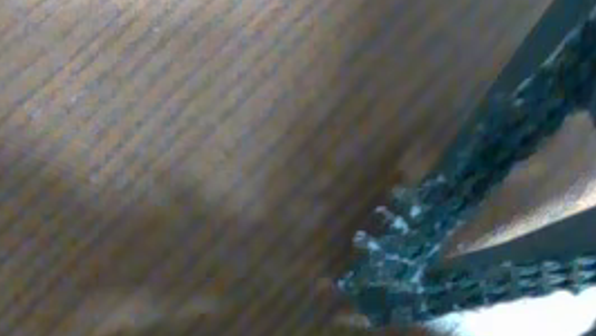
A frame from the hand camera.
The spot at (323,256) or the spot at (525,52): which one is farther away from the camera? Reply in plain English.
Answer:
When the spot at (323,256) and the spot at (525,52) are compared by camera distance, the farther is the spot at (323,256).
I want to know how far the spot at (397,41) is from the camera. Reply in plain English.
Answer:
From the lens, the spot at (397,41) is about 172 mm away.
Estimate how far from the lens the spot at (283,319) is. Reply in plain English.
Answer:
The distance between the camera and the spot at (283,319) comes out to 159 mm.
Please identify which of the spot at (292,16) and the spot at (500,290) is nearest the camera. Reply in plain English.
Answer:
Between the spot at (292,16) and the spot at (500,290), the one more in the foreground is the spot at (500,290).
